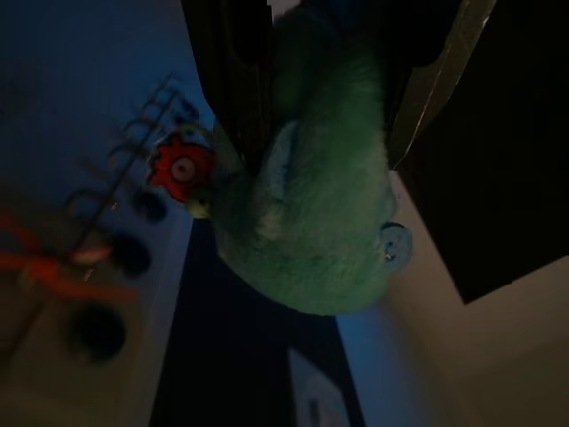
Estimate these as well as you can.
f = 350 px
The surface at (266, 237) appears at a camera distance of 3.4 inches.
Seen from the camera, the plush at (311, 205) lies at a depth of 3.1 inches.
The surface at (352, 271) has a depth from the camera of 3.6 inches.
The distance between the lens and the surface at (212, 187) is 4.2 inches.
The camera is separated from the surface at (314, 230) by 3.2 inches.
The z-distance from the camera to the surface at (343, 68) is 2.8 inches.
